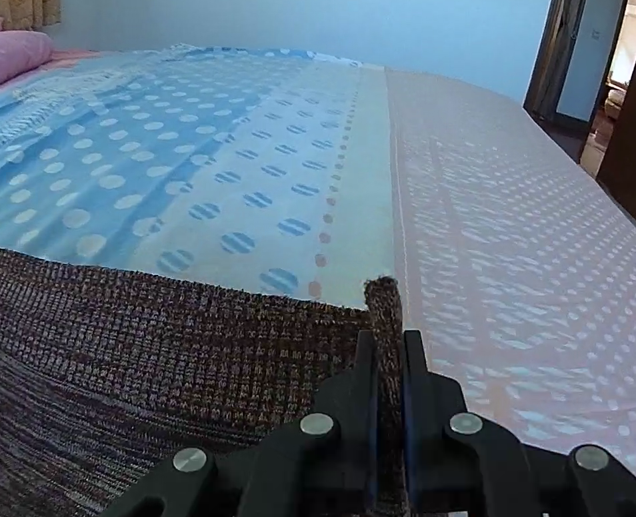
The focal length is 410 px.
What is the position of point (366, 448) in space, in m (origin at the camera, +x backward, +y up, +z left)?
(-0.076, -0.038, -0.009)

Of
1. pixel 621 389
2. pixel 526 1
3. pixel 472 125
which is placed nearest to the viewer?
pixel 621 389

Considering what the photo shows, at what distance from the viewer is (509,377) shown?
24.1 cm

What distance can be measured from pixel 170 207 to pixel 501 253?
31.9 cm

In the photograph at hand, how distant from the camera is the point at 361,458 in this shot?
0.074 m

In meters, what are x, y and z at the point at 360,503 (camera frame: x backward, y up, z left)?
(-0.068, -0.047, -0.006)

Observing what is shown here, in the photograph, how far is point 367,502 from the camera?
0.225 ft

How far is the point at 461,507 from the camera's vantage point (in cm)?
6.6

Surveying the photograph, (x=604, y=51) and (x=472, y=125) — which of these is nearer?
(x=472, y=125)

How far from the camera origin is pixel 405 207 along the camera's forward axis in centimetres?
41.5

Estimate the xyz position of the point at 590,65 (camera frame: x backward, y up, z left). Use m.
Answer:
(-2.887, 1.814, -2.487)

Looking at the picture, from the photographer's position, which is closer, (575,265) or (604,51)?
(575,265)

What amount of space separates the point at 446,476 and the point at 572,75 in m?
4.087

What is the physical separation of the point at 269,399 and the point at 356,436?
11.6 centimetres

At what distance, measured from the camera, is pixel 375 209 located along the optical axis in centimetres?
40.5

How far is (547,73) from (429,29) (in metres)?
2.038

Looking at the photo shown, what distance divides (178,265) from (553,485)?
29.5 centimetres

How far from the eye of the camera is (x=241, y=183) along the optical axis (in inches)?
16.53

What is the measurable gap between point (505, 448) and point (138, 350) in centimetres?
19.3

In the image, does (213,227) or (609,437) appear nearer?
(609,437)

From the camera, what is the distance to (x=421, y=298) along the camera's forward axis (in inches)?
12.00

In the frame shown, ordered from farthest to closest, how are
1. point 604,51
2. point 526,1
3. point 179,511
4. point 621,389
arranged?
1. point 604,51
2. point 526,1
3. point 621,389
4. point 179,511

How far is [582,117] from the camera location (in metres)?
3.166
